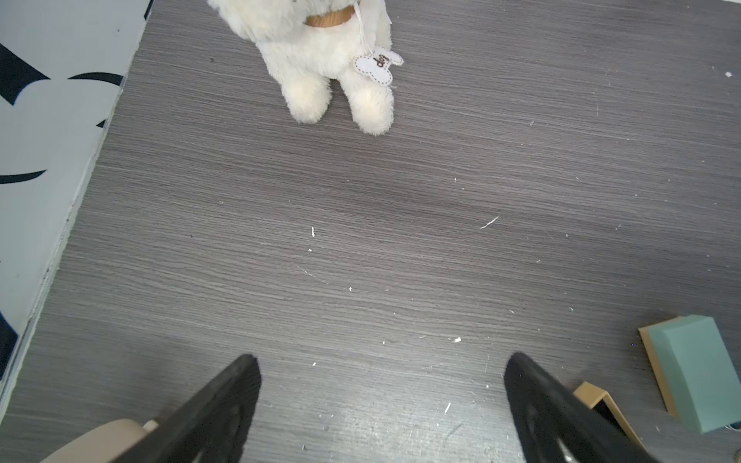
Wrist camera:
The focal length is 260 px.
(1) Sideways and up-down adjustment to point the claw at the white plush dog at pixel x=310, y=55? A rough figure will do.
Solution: Left by 2 in, up by 4 in.
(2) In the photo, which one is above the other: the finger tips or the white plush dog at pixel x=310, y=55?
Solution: The white plush dog at pixel x=310, y=55.
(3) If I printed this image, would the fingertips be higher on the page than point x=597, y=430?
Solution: Yes.
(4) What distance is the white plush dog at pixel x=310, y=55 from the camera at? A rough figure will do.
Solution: 8 in.
